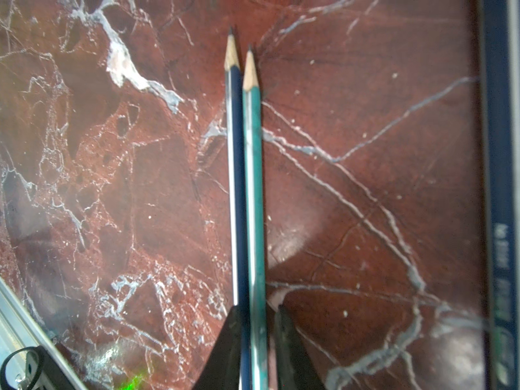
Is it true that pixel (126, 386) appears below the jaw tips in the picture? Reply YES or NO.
YES.

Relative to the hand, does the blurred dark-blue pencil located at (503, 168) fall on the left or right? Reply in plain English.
To line up with the blurred dark-blue pencil located at (503, 168), the gripper must shift right.

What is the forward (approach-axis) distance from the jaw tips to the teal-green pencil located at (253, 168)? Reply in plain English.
Moving straight along its axis, the tool tip reaches the level of the teal-green pencil located at (253, 168) after 0.9 in.

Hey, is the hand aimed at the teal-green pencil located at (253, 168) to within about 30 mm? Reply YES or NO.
NO

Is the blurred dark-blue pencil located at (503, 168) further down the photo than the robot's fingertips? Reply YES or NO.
NO.

